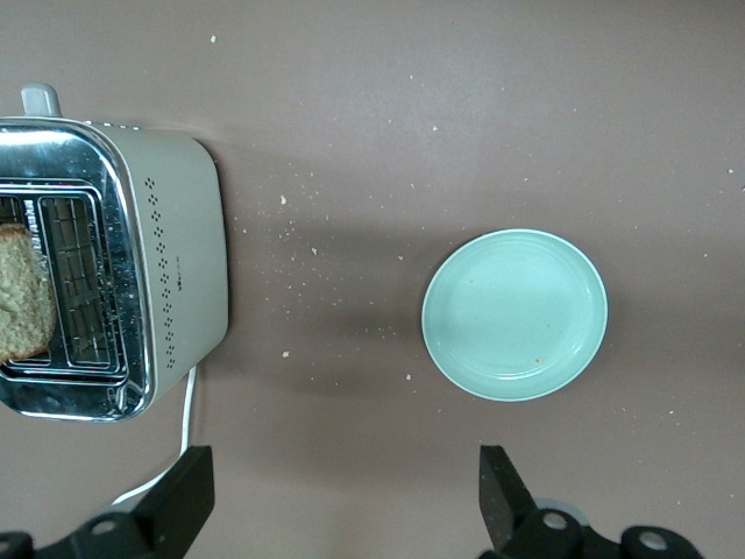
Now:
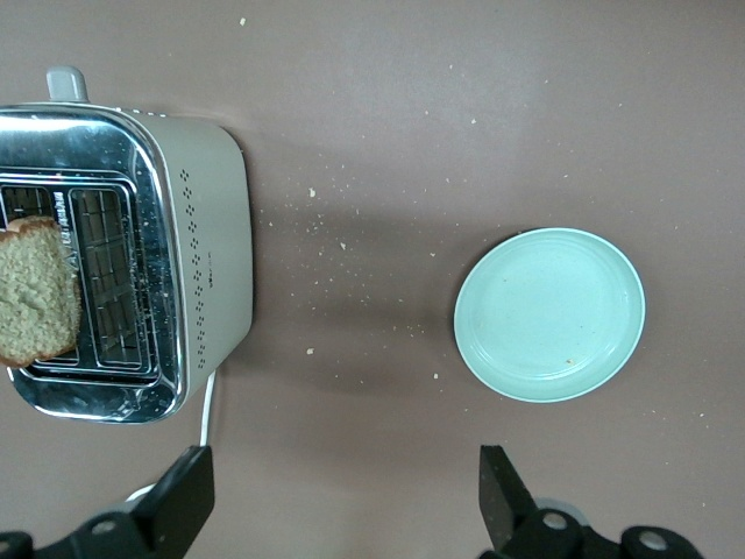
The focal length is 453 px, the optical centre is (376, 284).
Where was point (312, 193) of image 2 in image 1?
[283, 201]
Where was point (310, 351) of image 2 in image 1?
[286, 354]
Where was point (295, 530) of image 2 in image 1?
[276, 533]
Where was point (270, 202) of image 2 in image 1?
[243, 209]
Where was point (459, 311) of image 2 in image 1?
[427, 312]
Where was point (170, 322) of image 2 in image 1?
[136, 322]
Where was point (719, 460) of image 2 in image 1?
[691, 457]
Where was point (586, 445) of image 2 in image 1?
[559, 444]
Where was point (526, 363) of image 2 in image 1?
[496, 363]
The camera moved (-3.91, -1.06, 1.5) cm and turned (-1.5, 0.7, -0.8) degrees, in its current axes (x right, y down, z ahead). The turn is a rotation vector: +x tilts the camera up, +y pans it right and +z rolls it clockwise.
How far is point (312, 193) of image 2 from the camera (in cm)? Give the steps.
In image 1: (283, 201)
Lens distortion: small
Corrected for the turn = (283, 201) rotated by (1.5, -0.7, 0.8) degrees = (278, 187)
Shift in x = 278 − 312 = -34 px
Pixels from centre = 278 − 376 = -98 px
Depth = (focal length × move right − pixels from centre × move ahead) / shift = (453 × (-3.91) − (-98) × 1.5) / (-34) = (-1771.23 − (-147)) / (-34) = -1624.23 / (-34) = 47.8 cm
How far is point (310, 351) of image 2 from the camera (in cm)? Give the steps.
In image 1: (286, 354)
Lens distortion: small
Corrected for the turn = (286, 354) rotated by (1.5, -0.7, 0.8) degrees = (280, 341)
Shift in x = 280 − 310 = -30 px
Pixels from centre = 280 − 376 = -96 px
Depth = (focal length × move right − pixels from centre × move ahead) / shift = (453 × (-3.91) − (-96) × 1.5) / (-30) = (-1771.23 − (-144)) / (-30) = -1627.23 / (-30) = 54.2 cm
